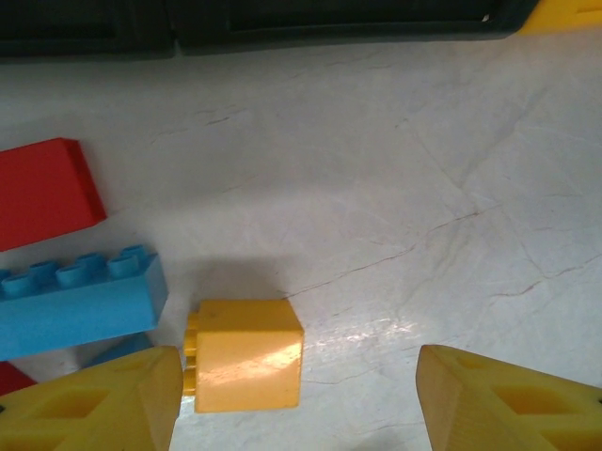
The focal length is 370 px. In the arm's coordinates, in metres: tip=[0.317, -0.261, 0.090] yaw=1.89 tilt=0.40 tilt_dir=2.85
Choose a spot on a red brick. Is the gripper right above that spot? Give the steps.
Red brick: pixel (47, 193)
Where the gripper would land: (259, 287)
Error right in the picture ~ -0.073 m
Error up in the picture ~ 0.043 m
Picture right, in the arm's axes = (cos(yaw), sin(yaw)) = (cos(1.89), sin(1.89)) = (-0.314, 0.949)
Picture up, in the arm's axes = (-sin(yaw), cos(yaw)) = (-0.949, -0.314)
Move = error right * picture right + error up * picture up = -0.073 * (-0.314, 0.949) + 0.043 * (-0.949, -0.314) = (-0.018, -0.083) m
New position = tip + move = (0.317, -0.261) + (-0.018, -0.083) = (0.299, -0.344) m
Distance to move = sqrt((-0.018)**2 + (-0.083)**2) = 0.085 m
Lined up (within 0.02 m)? 0.085 >= 0.02, so no
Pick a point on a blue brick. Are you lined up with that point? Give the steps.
Blue brick: pixel (80, 301)
Where the gripper would land: (259, 287)
Error right in the picture ~ -0.061 m
Error up in the picture ~ 0.009 m, after correcting for the viewing angle (in raw pixels, the point is below the landing spot)
Picture right, in the arm's axes = (cos(yaw), sin(yaw)) = (cos(1.89), sin(1.89)) = (-0.314, 0.949)
Picture up, in the arm's axes = (-sin(yaw), cos(yaw)) = (-0.949, -0.314)
Move = error right * picture right + error up * picture up = -0.061 * (-0.314, 0.949) + 0.009 * (-0.949, -0.314) = (0.011, -0.061) m
New position = tip + move = (0.317, -0.261) + (0.011, -0.061) = (0.328, -0.322) m
Distance to move = sqrt(0.011**2 + (-0.061)**2) = 0.062 m
Lined up (within 0.02 m)? 0.062 >= 0.02, so no
